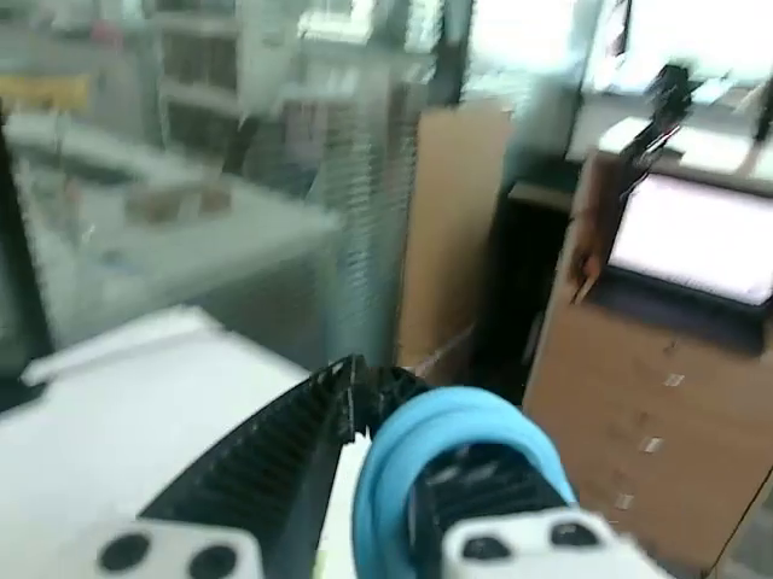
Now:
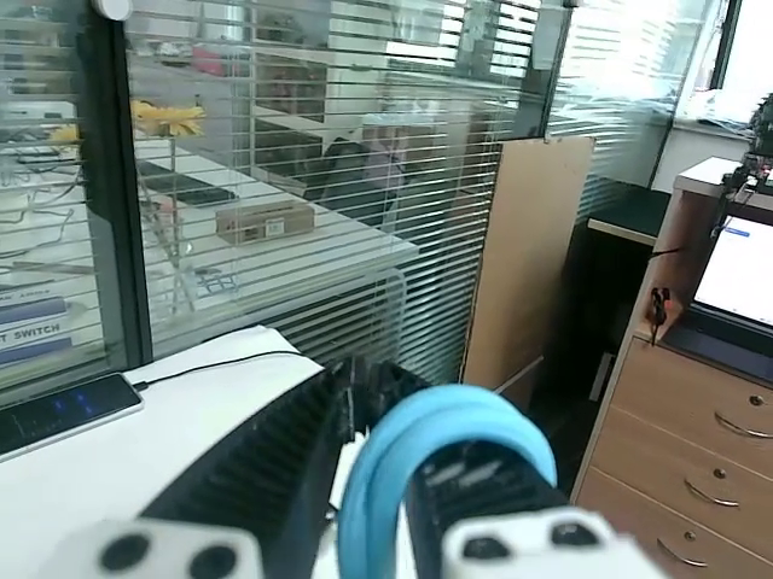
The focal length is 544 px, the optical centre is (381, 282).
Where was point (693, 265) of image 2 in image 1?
[607, 229]
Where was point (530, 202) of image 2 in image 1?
[453, 173]
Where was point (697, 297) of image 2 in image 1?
[612, 258]
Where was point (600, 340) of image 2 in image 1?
[530, 305]
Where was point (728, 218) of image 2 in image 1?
[634, 183]
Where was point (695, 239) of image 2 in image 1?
[607, 203]
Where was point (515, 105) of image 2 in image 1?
[431, 78]
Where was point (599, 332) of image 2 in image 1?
[525, 297]
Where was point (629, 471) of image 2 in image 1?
[558, 426]
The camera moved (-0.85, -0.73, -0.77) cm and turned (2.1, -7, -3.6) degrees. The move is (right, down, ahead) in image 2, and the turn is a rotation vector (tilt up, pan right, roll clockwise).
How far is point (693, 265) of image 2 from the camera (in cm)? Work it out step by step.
In image 1: (607, 229)
Lens distortion: small
With the camera's turn undone = (607, 229) rotated by (-2.1, 7, 3.6) degrees = (691, 264)
Shift in x = 691 - 693 = -2 px, too small to triangulate
Depth ~ 115.1 cm
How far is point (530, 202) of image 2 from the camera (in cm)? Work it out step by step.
In image 1: (453, 173)
Lens distortion: small
With the camera's turn undone = (453, 173) rotated by (-2.1, 7, 3.6) degrees = (528, 198)
Shift in y = 198 - 202 = -4 px, too small to triangulate
Depth ~ 128.2 cm
